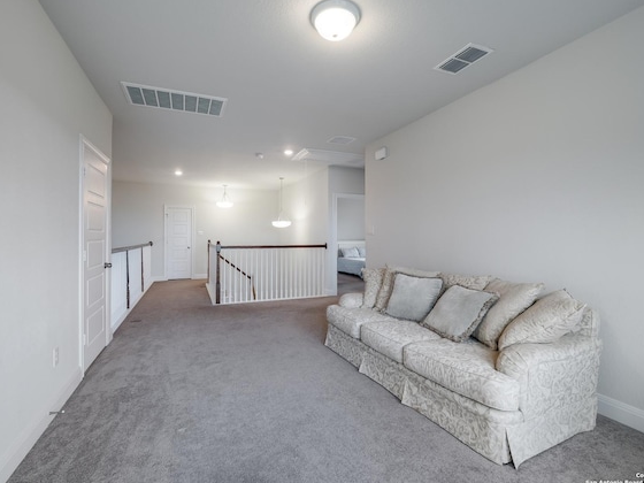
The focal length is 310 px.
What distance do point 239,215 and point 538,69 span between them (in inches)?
318

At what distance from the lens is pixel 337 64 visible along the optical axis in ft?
8.82

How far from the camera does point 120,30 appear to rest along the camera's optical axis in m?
2.23

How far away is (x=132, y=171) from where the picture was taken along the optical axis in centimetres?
691

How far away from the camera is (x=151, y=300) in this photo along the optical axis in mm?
5895

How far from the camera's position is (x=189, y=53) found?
2526mm

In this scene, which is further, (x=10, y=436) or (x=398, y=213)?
(x=398, y=213)

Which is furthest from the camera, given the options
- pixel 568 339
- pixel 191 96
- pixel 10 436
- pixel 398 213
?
pixel 398 213

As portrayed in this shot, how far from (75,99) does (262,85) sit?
5.30 ft

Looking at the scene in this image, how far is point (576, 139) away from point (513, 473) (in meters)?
2.32

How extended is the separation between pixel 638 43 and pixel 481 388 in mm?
2469

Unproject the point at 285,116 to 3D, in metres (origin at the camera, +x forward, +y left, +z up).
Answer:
(3.85, 0.46, 1.57)

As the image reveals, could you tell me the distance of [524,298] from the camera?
222cm

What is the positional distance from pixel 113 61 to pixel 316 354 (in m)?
3.32

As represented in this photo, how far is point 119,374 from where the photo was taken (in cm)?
276

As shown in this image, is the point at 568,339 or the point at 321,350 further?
the point at 321,350

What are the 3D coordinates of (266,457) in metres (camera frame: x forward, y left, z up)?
(1.75, 0.32, -1.23)

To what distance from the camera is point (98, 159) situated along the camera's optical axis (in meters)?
3.17

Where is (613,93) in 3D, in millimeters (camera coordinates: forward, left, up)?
(2187, -2030, 1031)

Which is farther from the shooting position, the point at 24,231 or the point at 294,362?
the point at 294,362

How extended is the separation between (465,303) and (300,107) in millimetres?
2714

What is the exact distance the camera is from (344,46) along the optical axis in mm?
2434

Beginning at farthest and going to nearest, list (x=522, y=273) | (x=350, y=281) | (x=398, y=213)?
(x=350, y=281) → (x=398, y=213) → (x=522, y=273)
